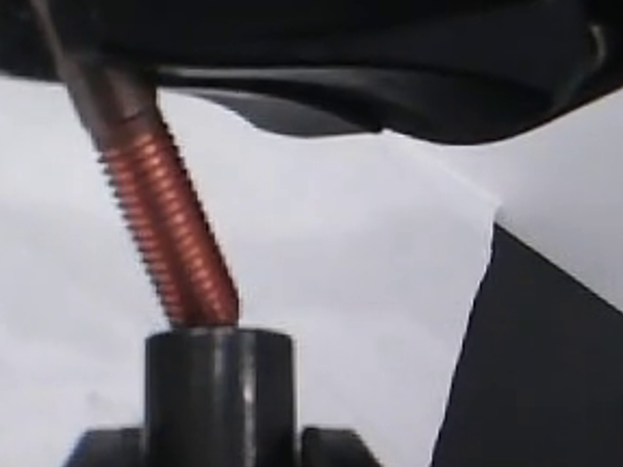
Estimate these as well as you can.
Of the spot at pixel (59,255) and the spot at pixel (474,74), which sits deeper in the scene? the spot at pixel (59,255)
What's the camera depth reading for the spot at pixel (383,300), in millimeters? 683mm
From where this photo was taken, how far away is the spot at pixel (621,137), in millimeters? 787mm
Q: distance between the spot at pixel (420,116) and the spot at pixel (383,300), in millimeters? 532mm
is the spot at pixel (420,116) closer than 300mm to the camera yep
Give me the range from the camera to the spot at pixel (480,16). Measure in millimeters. 135mm
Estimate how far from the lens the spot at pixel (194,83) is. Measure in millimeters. 133mm
